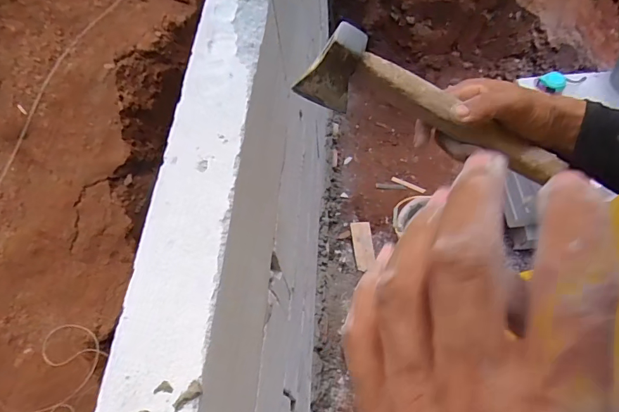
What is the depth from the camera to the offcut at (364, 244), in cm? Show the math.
Edge pixels: (359, 221), (366, 271)
Real size across the line of sight ~ 19.4 cm
Apparent size = sqrt((366 - 359)**2 + (271 - 221)**2) = 50 px
Focal length ~ 410 px
Depth = focal length * real size / apparent size = 410 * 19.4 / 50 = 159.1 cm
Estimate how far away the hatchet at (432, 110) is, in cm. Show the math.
Edge pixels: (324, 45), (541, 183)
Real size across the line of sight ~ 24.8 cm
Apparent size = sqrt((541 - 324)**2 + (183 - 45)**2) = 257 px
Depth = focal length * real size / apparent size = 410 * 24.8 / 257 = 39.6 cm
